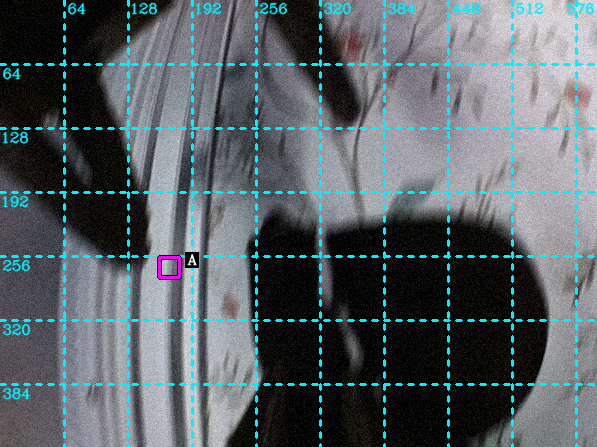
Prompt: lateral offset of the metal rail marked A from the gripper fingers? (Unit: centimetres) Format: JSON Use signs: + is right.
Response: {"right_cm": -6.5}

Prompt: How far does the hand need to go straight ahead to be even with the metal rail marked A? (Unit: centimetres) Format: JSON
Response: {"answer_cm": 5.6}

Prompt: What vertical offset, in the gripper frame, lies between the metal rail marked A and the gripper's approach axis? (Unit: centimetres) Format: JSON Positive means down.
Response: {"down_cm": -0.1}

